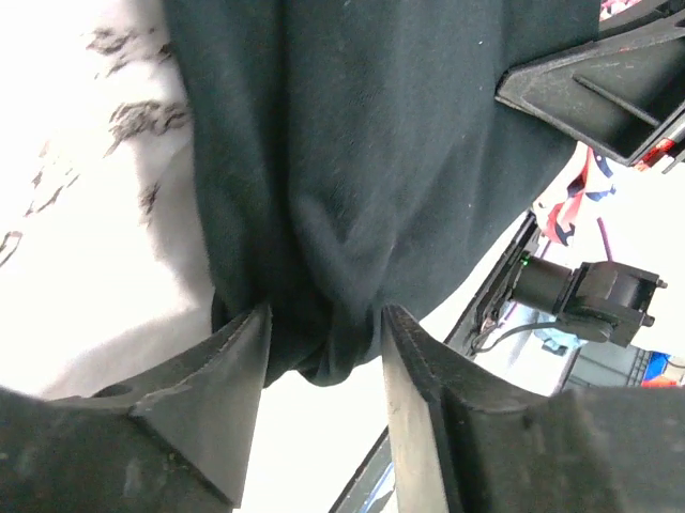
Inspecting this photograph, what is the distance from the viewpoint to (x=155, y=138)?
4.01 inches

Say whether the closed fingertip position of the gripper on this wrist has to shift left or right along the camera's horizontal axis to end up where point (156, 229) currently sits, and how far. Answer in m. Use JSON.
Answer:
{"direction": "left", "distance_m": 0.044}

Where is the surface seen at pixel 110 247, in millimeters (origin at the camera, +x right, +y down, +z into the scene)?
(-58, -4, 103)

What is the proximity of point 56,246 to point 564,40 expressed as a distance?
0.768ft

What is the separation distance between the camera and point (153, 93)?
3.83 inches

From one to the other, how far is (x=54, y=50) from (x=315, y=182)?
0.07 m

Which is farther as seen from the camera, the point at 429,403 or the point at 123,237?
the point at 123,237

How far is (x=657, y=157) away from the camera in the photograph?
21.4 centimetres

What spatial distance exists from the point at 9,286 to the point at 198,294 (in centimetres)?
5.1

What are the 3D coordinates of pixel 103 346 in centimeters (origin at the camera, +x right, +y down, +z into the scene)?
(-6.5, 2.3, 11.1)

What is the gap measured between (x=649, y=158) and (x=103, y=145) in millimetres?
249

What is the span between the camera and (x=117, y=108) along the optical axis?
0.303 feet

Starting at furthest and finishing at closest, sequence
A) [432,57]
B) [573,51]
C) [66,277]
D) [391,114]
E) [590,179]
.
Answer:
[590,179], [573,51], [432,57], [391,114], [66,277]

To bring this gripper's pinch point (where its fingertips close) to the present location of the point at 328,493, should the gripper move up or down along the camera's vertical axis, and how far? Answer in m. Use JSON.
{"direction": "down", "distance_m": 0.146}

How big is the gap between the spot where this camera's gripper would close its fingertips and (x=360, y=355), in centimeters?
2.1

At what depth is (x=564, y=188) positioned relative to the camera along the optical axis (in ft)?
1.39

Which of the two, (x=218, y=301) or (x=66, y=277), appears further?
(x=218, y=301)

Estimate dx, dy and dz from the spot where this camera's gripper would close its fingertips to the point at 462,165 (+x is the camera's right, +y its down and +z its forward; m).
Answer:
(0.064, -0.066, 0.055)

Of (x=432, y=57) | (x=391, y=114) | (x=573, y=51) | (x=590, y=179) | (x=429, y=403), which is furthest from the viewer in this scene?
(x=590, y=179)

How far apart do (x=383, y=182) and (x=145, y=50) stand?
0.268 ft

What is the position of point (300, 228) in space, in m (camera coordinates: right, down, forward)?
(-0.014, -0.010, 0.127)

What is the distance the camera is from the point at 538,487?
3.3 cm

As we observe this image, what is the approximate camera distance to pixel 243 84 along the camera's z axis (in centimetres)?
10.7

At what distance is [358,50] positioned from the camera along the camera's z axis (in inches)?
4.58

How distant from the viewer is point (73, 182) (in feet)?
0.30

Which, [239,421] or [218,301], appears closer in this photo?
[239,421]

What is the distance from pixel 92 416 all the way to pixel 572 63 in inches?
9.48
